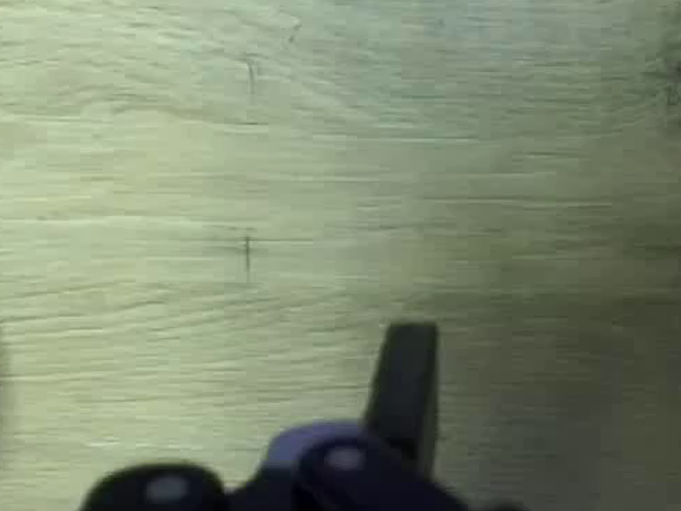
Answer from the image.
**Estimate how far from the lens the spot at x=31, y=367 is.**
About 38.8 centimetres

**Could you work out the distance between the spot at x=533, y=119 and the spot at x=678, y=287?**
About 8.2 centimetres

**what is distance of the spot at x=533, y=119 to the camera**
About 33.9 centimetres

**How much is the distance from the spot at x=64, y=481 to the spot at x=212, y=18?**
About 18.4 centimetres

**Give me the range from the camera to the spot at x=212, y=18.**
About 34.1 centimetres

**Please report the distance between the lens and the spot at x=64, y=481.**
About 40.2 centimetres

